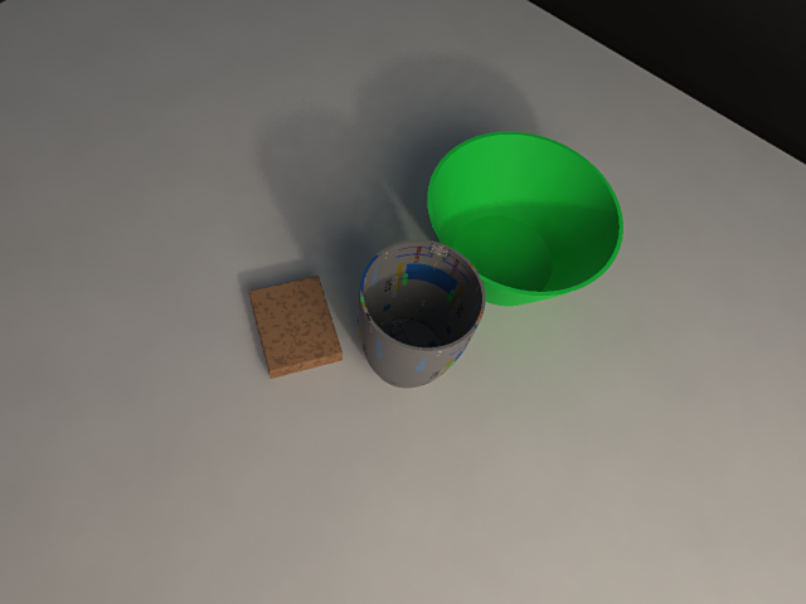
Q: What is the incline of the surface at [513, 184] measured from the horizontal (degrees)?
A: 67 degrees
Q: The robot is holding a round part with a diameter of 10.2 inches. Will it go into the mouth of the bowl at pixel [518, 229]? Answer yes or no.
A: no
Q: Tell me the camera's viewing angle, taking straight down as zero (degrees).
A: 29 degrees
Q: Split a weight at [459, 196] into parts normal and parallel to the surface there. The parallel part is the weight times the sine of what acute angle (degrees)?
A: 67 degrees
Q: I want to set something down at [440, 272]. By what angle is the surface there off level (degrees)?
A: 88 degrees
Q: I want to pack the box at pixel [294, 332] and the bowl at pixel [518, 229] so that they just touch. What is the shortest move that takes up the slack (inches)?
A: 3.6 inches
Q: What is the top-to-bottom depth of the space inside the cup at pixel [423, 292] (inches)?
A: 3.5 inches
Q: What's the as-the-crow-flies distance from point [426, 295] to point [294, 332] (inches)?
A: 3.9 inches
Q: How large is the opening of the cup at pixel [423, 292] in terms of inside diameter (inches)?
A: 2.9 inches
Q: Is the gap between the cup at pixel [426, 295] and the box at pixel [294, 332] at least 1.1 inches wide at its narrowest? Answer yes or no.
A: no
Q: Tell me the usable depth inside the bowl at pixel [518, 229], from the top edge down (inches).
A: 2.7 inches
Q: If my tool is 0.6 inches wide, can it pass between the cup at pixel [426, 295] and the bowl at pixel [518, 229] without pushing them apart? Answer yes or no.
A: no
